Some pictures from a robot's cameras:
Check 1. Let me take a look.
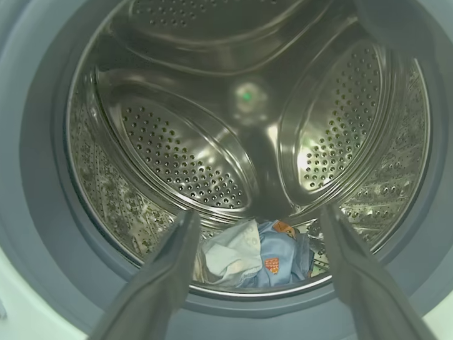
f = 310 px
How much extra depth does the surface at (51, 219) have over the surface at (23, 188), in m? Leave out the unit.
0.029
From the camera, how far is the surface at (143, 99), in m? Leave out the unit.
0.487
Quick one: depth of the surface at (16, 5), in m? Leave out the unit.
0.139
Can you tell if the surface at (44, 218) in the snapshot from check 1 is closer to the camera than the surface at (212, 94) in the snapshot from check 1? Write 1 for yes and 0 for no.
1
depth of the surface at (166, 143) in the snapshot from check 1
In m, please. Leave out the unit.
0.504
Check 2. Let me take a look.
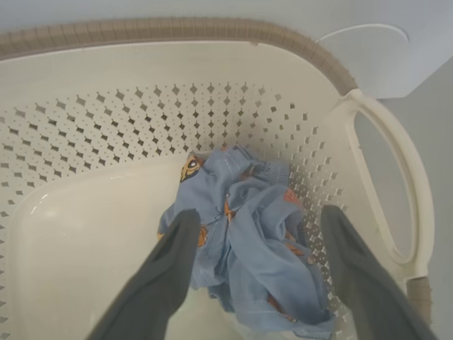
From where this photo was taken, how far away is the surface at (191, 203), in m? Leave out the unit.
0.215
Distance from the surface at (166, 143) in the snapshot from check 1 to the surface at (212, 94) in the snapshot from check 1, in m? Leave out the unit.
0.110
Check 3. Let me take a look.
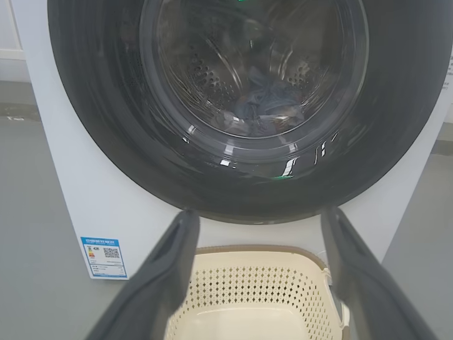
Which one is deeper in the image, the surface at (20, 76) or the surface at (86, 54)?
surface at (20, 76)
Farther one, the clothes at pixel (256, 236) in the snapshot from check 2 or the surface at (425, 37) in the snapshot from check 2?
surface at (425, 37) in the snapshot from check 2
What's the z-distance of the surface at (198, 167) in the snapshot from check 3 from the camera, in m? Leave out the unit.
0.466
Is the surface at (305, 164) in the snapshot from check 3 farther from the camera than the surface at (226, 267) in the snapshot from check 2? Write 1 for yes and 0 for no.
1
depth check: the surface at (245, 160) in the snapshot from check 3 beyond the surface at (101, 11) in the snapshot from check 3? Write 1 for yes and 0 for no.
1
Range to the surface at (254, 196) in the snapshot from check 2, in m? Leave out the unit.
0.188
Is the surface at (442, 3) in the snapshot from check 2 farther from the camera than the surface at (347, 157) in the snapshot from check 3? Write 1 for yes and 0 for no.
0
